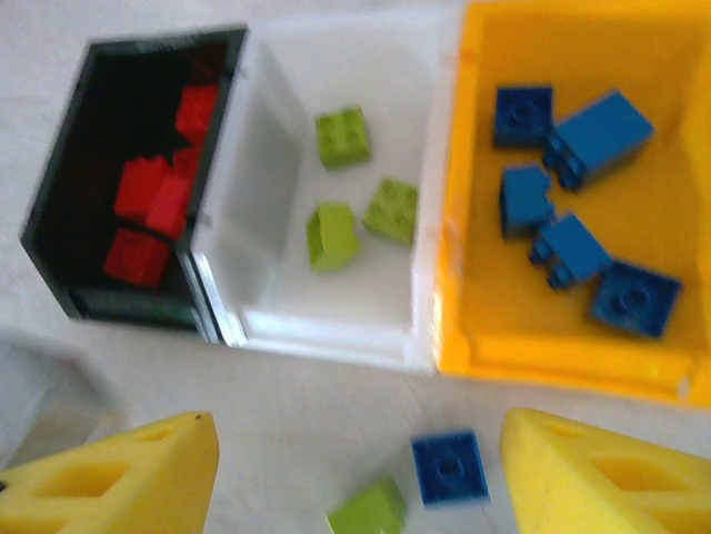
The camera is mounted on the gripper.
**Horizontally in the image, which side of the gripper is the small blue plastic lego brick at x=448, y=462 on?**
right

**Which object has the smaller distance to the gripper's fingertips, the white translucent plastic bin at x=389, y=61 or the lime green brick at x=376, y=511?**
the lime green brick

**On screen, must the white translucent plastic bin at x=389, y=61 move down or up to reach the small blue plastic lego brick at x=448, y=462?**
down

